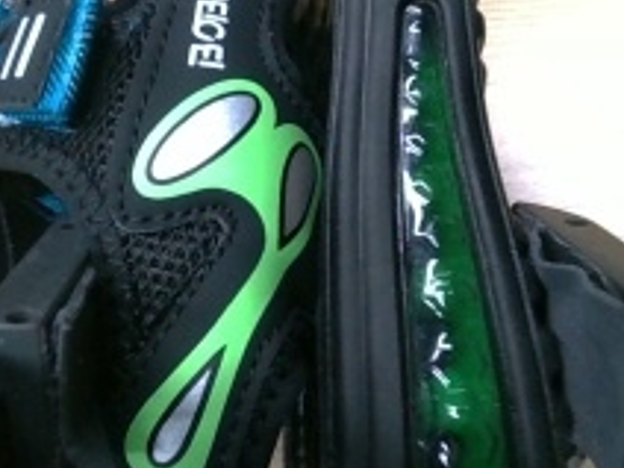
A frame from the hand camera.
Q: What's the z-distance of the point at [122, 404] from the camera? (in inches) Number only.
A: 3.2
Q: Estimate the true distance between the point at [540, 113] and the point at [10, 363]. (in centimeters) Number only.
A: 14.5
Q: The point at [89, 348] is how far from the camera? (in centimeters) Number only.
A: 7.8
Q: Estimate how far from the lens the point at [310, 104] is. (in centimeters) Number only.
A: 9.4
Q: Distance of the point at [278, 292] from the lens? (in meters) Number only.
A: 0.085
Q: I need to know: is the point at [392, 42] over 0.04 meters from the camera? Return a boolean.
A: true
